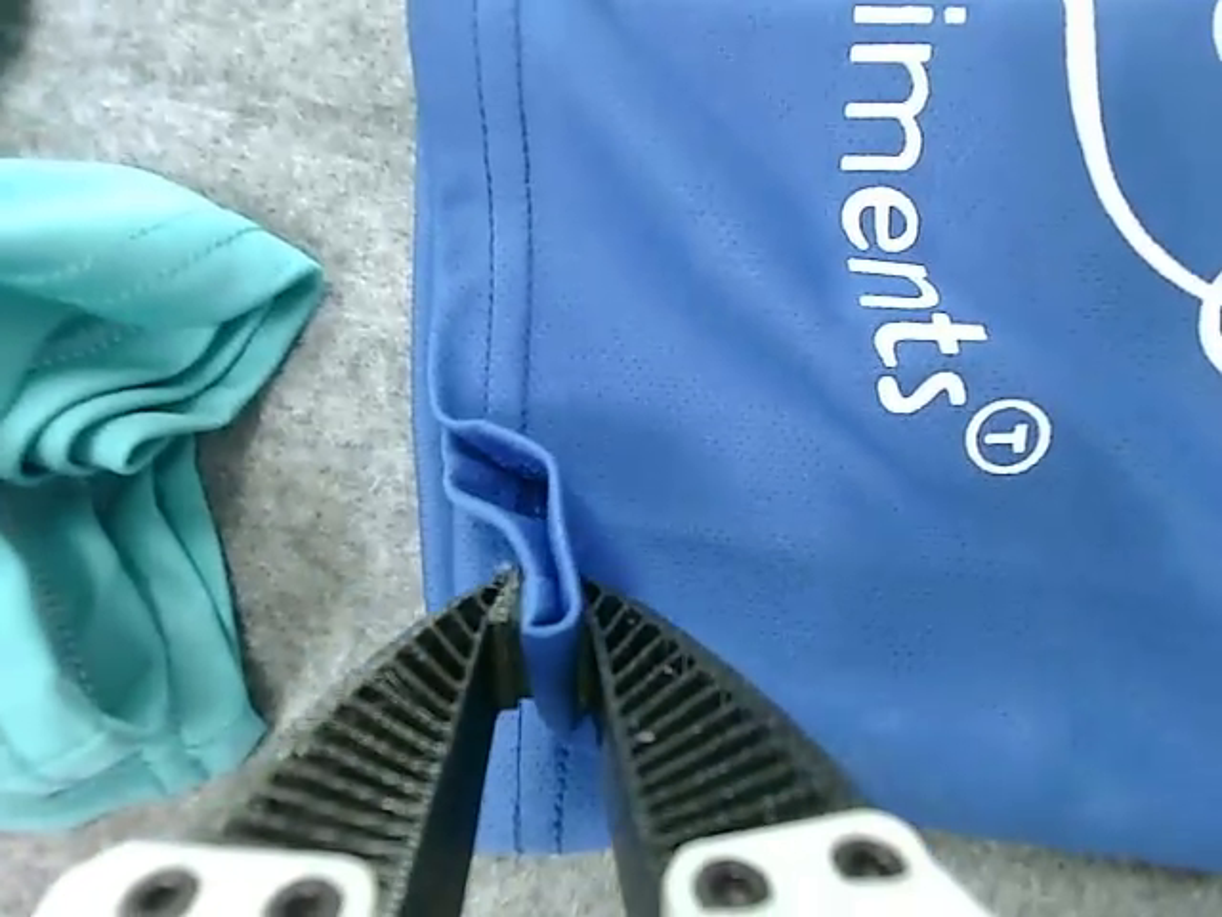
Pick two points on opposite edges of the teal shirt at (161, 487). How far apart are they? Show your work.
True size ~ 10.3 cm
Edge pixels: (161, 178), (161, 793)
Apparent size = 793 - 178 = 615 px
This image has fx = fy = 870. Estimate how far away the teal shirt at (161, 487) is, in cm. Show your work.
Distance from the camera = focal length * true size / apparent size = 870 * 10.3 / 615 = 14.6 cm
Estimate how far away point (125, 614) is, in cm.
14.5
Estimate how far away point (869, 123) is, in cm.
14.6
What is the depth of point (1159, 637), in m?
0.141
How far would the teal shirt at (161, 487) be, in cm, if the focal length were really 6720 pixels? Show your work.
Distance from the camera = focal length * true size / apparent size = 6720 * 10.3 / 615 = 112.5 cm
